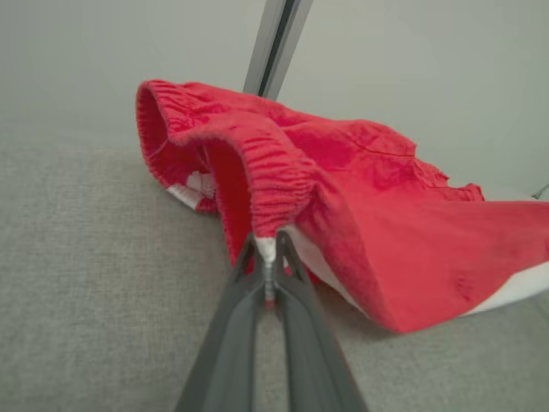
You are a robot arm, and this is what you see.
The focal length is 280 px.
Q: Need the closer of the surface at (34, 272) and the surface at (112, 42) to the camera. Reply in plain English.
A: The surface at (34, 272) is nearer the lens.
Q: Need the closer of the surface at (358, 352) and the surface at (180, 59) to the camera. Reply in plain English.
A: The surface at (358, 352) is nearer the lens.
Q: Need the closer of the surface at (126, 332) and the surface at (27, 195) to the camera. Reply in plain English.
A: The surface at (126, 332) is nearer the lens.
Q: camera to the surface at (168, 66) distance pls
Reply in plain English.
A: Maybe 0.459 m.
Q: Give me the direct distance from the surface at (126, 332) to the surface at (180, 59). Reply in plain English.
A: ~0.459 m
